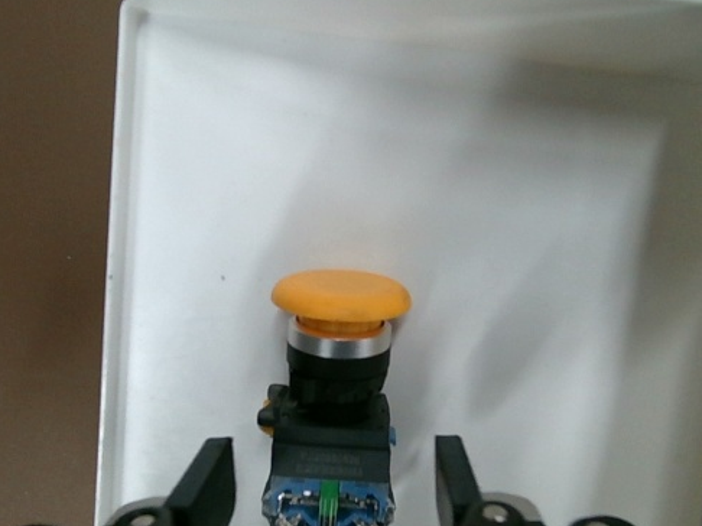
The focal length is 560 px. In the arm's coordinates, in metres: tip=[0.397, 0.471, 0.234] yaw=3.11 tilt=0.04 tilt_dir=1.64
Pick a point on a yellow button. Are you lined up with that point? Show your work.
Yellow button: at (335, 408)
Going straight down, the gripper lands at: (333, 461)
Gap right in the picture ≈ 0.000 m
Gap up in the picture ≈ 0.018 m
Picture right, in the arm's axes = (cos(yaw), sin(yaw)) = (cos(3.11), sin(3.11)) = (-1.000, 0.032)
Picture up, in the arm's axes = (-sin(yaw), cos(yaw)) = (-0.032, -1.000)
Move = gap right × picture right + gap up × picture up = 0.000 × (-1.000, 0.032) + 0.018 × (-0.032, -1.000) = (-0.001, -0.018) m
Target = tip + move = (0.397, 0.471) + (-0.001, -0.018) = (0.396, 0.453) m
Distance to move = √((-0.001)² + (-0.018)²) = 0.018 m
Lined up (within 0.02 m)? 0.018 < 0.02, so yes
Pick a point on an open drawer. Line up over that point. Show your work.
Open drawer: at (512, 169)
Going straight down, the gripper lands at: (333, 461)
Gap right in the picture ≈ 0.056 m
Gap up in the picture ≈ 0.084 m
Picture right, in the arm's axes = (cos(yaw), sin(yaw)) = (cos(3.11), sin(3.11)) = (-1.000, 0.032)
Picture up, in the arm's axes = (-sin(yaw), cos(yaw)) = (-0.032, -1.000)
Move = gap right × picture right + gap up × picture up = 0.056 × (-1.000, 0.032) + 0.084 × (-0.032, -1.000) = (-0.059, -0.082) m
Target = tip + move = (0.397, 0.471) + (-0.059, -0.082) = (0.338, 0.389) m
Distance to move = √((-0.059)² + (-0.082)²) = 0.101 m
Lined up already (within 0.02 m)? 0.101 ≥ 0.02, so no
